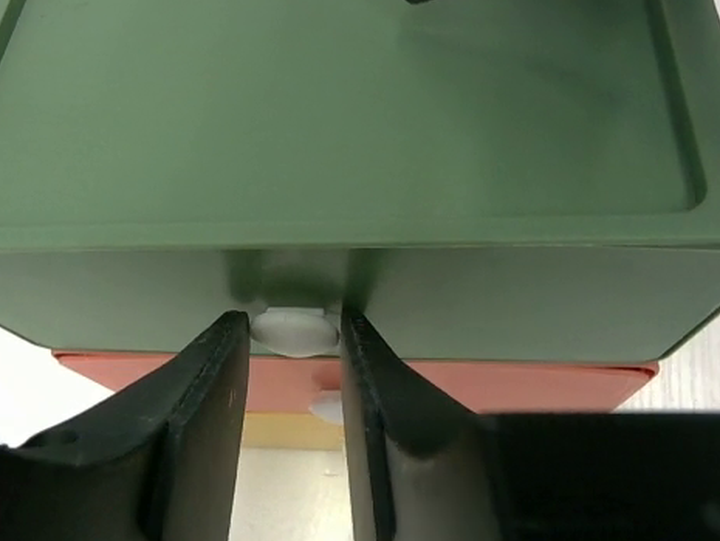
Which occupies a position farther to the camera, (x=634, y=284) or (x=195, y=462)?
(x=634, y=284)

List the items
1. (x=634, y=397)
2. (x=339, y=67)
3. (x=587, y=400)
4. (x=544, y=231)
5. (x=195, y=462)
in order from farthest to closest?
(x=634, y=397) > (x=587, y=400) > (x=339, y=67) > (x=544, y=231) > (x=195, y=462)

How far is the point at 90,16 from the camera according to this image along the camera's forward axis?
0.493 ft

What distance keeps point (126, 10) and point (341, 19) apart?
2.24 inches

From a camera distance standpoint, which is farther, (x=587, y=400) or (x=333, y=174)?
(x=587, y=400)

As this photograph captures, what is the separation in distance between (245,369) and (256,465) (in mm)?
191

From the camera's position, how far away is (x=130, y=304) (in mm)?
144

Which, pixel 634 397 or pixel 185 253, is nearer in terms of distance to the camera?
pixel 185 253

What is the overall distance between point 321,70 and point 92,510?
0.107m

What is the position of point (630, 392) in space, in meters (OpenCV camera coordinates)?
(0.078, 0.035, 0.180)

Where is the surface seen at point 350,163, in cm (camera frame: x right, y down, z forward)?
(-0.2, -2.2, 12.3)

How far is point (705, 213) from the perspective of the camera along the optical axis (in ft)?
0.351

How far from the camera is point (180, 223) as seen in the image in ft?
0.387

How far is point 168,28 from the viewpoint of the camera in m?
0.146

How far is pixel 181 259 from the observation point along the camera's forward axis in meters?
0.121

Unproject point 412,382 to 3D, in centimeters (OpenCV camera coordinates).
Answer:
(0.8, 1.8, 9.8)

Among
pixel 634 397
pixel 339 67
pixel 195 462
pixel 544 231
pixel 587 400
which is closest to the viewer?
pixel 195 462

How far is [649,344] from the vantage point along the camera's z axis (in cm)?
14.7

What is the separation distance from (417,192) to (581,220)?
30 mm

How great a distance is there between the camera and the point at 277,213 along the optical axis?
0.393 ft

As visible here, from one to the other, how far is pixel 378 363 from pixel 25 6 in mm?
137

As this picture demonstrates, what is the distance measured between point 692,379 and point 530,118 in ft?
0.794

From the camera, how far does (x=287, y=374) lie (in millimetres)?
181
